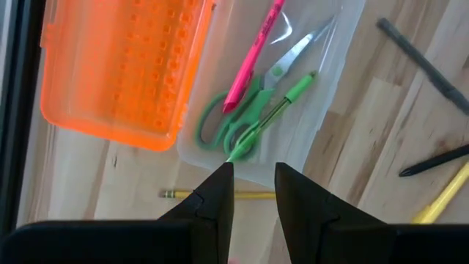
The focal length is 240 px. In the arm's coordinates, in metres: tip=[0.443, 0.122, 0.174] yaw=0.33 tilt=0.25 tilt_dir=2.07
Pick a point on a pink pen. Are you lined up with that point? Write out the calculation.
Pink pen: at (249, 61)
Going straight down, the gripper lands at: (252, 138)
Offset right in the image ≈ -0.003 m
Offset up in the image ≈ 0.079 m
Image right, in the arm's axes = (cos(yaw), sin(yaw)) = (cos(0.33), sin(0.33)) = (0.946, 0.324)
Image up, in the arm's axes = (-sin(yaw), cos(yaw)) = (-0.324, 0.946)
Move = offset right × image right + offset up × image up = -0.003 × (0.946, 0.324) + 0.079 × (-0.324, 0.946) = (-0.028, 0.074) m
New position = tip + move = (0.443, 0.122) + (-0.028, 0.074) = (0.415, 0.196) m
Distance to move = √((-0.028)² + 0.074²) = 0.079 m
Lined up (within 0.02 m)? 0.079 ≥ 0.02, so no
